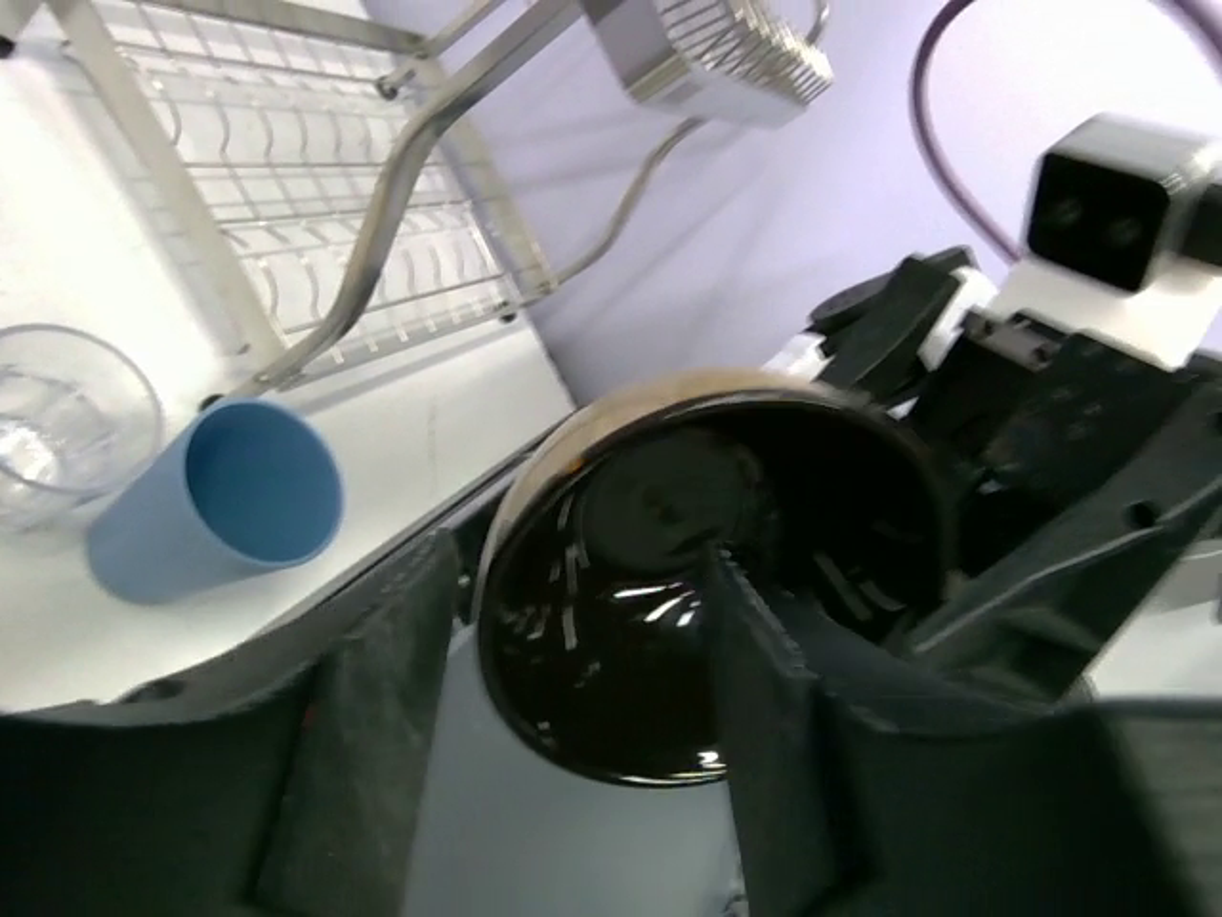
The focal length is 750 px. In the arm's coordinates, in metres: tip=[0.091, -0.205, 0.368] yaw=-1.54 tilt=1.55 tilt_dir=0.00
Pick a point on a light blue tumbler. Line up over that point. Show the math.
Light blue tumbler: pixel (220, 497)
Going straight down, the gripper lands at: (516, 575)
Offset right in the picture: about 0.054 m, ignoring height (the point only appears left of the landing spot because of the viewpoint)
Offset up in the picture: about 0.167 m
Picture right, in the arm's axes = (cos(yaw), sin(yaw)) = (cos(-1.54), sin(-1.54)) = (0.031, -1.000)
Picture up, in the arm's axes = (-sin(yaw), cos(yaw)) = (1.000, 0.031)
Move = offset right * picture right + offset up * picture up = 0.054 * (0.031, -1.000) + 0.167 * (1.000, 0.031) = (0.169, -0.049) m
New position = tip + move = (0.091, -0.205) + (0.169, -0.049) = (0.260, -0.254) m
Length of the move = sqrt(0.169^2 + (-0.049)^2) = 0.176 m
Lined up already (within 0.02 m)? 0.176 >= 0.02, so no
